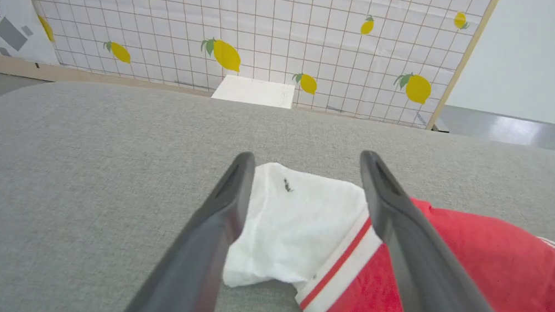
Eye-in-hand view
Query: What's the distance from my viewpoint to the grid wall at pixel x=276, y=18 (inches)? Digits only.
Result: 29.0
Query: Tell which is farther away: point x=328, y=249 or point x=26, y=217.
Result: point x=26, y=217
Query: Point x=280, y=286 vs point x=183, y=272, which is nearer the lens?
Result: point x=183, y=272
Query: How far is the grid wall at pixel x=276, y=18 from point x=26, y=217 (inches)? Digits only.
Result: 27.8
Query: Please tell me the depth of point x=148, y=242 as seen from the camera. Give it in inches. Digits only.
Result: 7.7
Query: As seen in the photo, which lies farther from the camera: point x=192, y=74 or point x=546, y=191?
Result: point x=192, y=74
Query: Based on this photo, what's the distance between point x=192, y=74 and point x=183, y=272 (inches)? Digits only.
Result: 35.9
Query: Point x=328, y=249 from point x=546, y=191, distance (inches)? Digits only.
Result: 11.1
